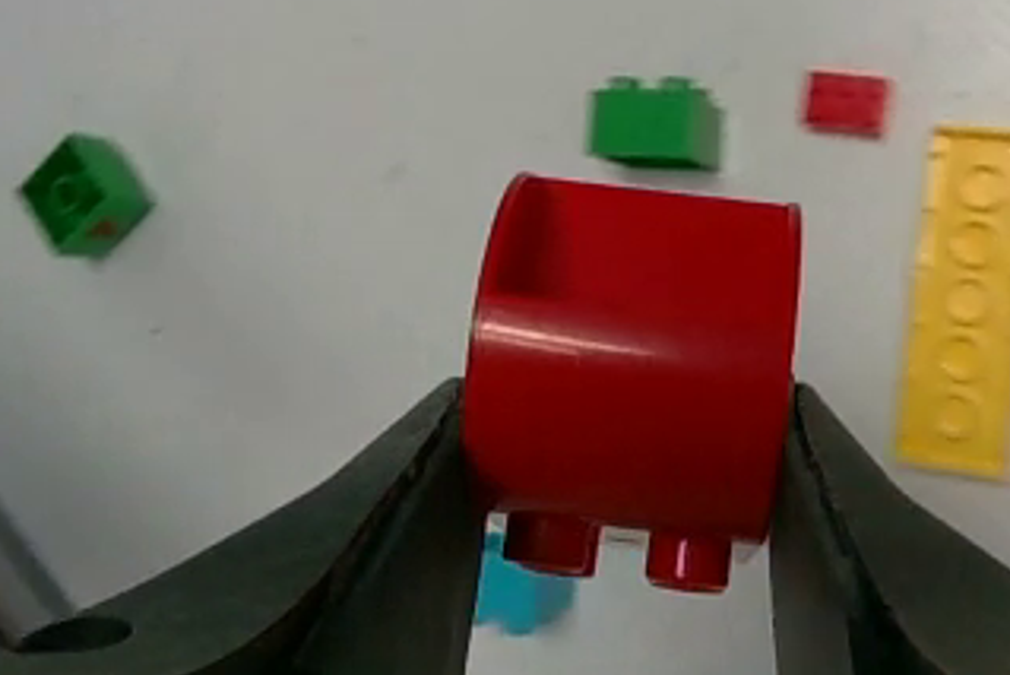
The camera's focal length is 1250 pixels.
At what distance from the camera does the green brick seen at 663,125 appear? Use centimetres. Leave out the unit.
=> 35.6
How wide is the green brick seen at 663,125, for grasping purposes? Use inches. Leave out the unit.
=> 0.9
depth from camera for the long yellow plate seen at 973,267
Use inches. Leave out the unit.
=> 13.6
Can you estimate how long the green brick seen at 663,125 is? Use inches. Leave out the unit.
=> 1.5
